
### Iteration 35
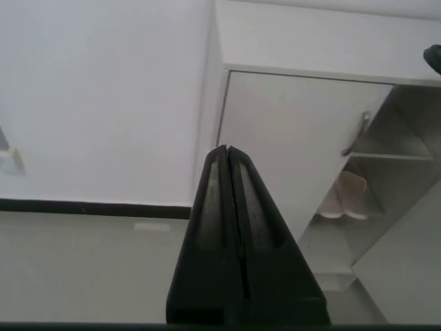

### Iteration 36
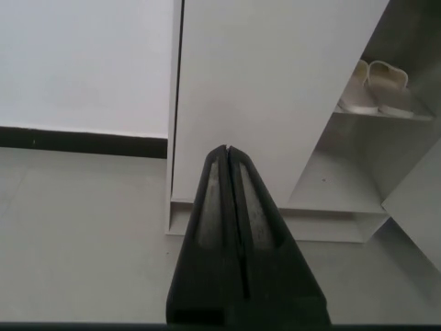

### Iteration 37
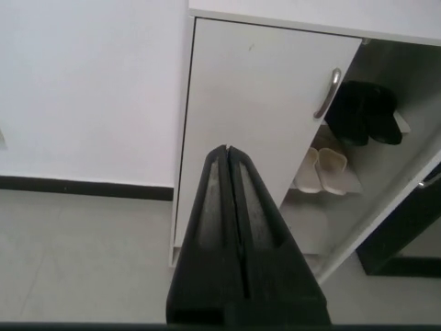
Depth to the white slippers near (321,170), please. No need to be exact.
82 centimetres

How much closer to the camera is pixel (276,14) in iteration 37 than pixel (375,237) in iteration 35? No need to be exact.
43 centimetres

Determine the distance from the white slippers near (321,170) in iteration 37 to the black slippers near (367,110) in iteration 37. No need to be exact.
21 centimetres

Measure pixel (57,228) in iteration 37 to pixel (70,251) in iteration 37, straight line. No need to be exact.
10 centimetres

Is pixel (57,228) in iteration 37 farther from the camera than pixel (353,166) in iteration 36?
yes

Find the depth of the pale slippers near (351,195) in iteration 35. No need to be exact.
83 centimetres

